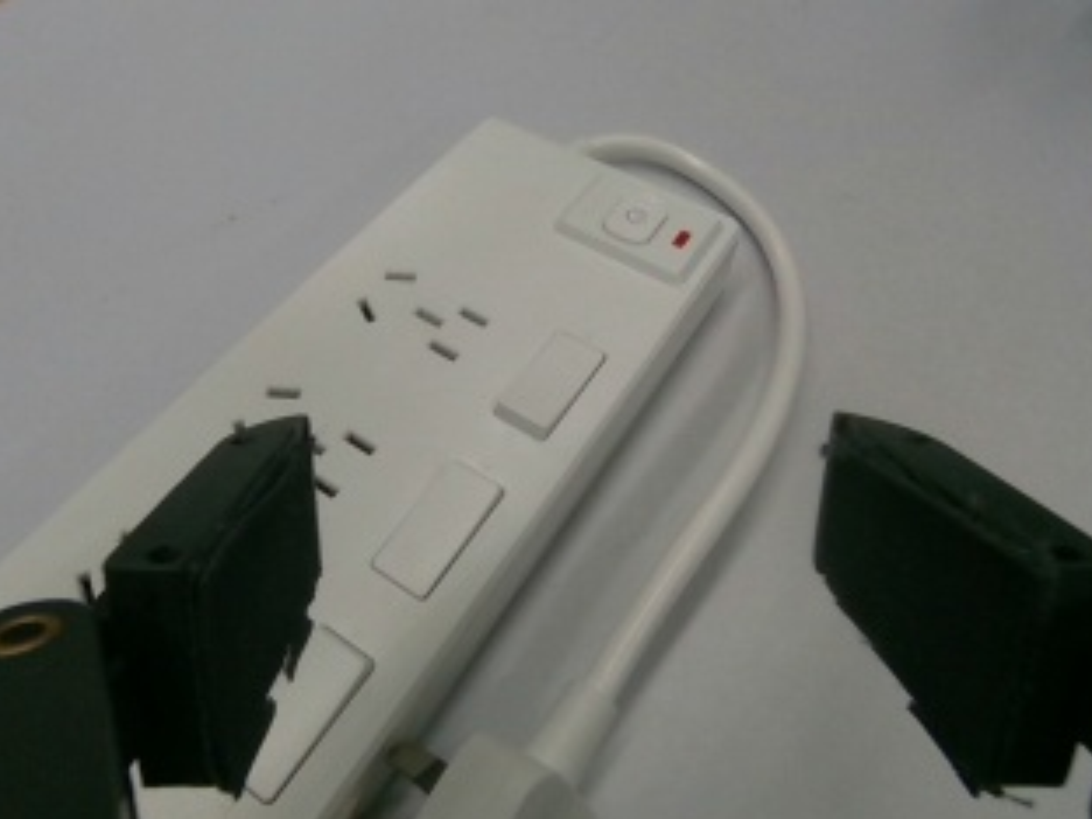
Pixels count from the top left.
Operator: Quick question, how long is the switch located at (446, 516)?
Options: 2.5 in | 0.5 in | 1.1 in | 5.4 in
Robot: 1.1 in
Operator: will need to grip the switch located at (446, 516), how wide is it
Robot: 0.6 in
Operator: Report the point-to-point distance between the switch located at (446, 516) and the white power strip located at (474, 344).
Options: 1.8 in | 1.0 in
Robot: 1.8 in
